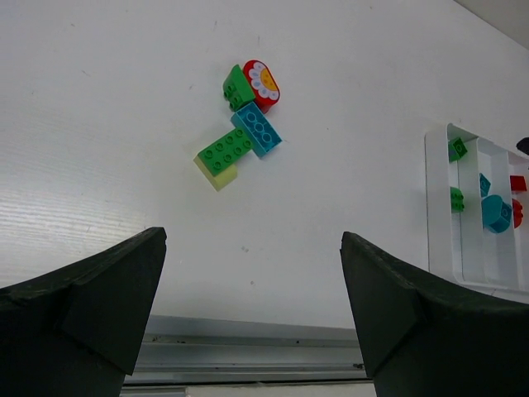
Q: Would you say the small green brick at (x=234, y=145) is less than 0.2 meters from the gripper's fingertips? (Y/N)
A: N
